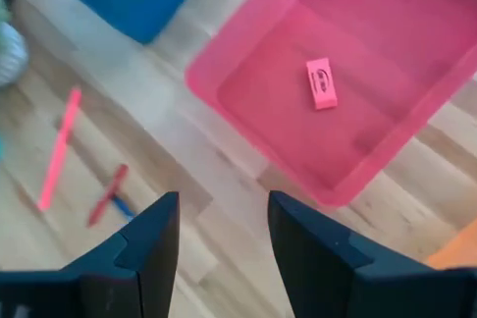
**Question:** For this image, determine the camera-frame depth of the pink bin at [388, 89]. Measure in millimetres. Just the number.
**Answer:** 311

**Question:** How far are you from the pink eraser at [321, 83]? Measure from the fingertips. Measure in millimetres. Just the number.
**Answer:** 259

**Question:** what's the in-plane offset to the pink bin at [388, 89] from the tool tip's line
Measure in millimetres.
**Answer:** 177 to the right; 2 up

